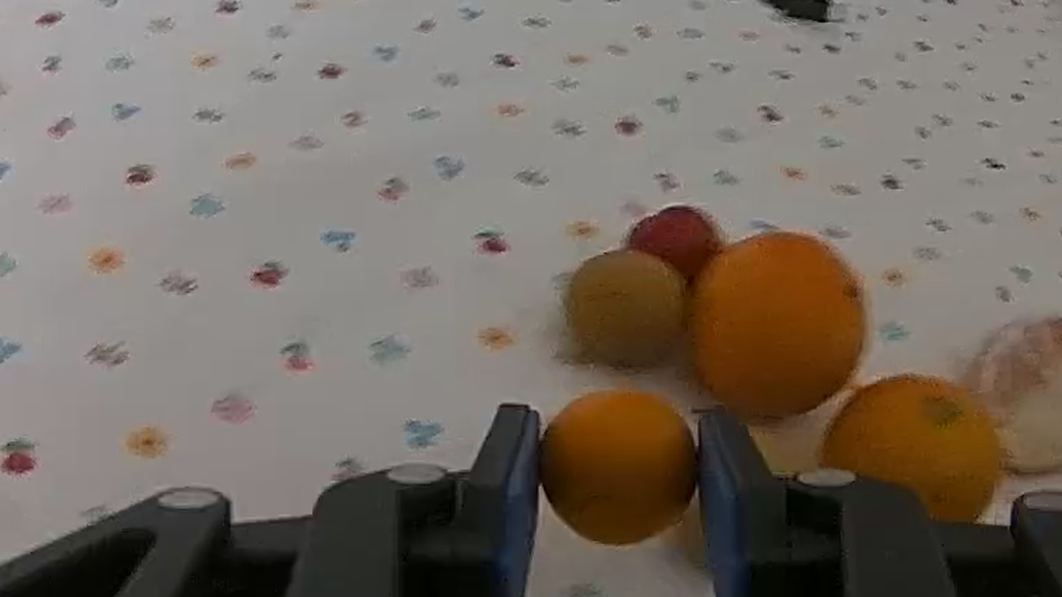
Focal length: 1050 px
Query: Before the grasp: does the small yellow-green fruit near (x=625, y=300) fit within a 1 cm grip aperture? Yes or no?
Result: No.
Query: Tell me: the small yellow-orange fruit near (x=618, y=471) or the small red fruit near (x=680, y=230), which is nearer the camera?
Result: The small yellow-orange fruit.
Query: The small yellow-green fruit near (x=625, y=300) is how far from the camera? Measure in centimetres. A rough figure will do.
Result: 23 cm.
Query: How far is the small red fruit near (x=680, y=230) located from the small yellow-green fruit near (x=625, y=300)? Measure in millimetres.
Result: 29 mm.
